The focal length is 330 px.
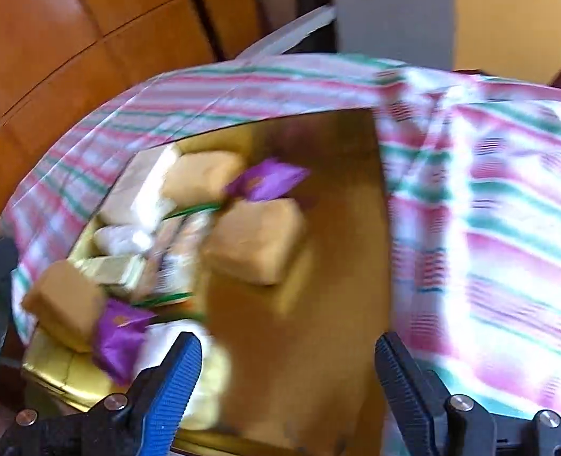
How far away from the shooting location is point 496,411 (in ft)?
0.444

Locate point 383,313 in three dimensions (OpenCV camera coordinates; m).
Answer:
(0.068, 0.056, 0.202)

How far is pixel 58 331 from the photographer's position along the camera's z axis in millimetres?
215

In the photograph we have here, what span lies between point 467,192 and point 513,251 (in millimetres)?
69

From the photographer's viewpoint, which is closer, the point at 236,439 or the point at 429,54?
the point at 236,439

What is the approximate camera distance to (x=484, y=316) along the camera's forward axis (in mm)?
176

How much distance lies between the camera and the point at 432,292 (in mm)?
192

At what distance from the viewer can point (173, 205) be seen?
322 mm

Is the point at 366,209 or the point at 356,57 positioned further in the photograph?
the point at 356,57

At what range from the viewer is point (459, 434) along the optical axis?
0.058m

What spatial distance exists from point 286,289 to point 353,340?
0.208 feet

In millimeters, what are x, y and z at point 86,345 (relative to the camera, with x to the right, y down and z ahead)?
(-163, 95, 225)

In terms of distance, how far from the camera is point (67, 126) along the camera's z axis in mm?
777

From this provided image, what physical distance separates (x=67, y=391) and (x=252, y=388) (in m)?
0.178

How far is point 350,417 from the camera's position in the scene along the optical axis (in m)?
0.166

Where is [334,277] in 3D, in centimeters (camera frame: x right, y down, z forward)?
(3.9, 3.5, 23.1)

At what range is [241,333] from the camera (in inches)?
8.77

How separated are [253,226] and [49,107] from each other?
2.831ft

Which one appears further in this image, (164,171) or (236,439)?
(164,171)

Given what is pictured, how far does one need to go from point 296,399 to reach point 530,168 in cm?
28.5

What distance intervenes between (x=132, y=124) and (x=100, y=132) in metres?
0.104

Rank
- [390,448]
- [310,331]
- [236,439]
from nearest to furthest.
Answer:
[390,448], [236,439], [310,331]

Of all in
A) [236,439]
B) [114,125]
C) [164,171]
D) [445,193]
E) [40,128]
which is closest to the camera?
[236,439]
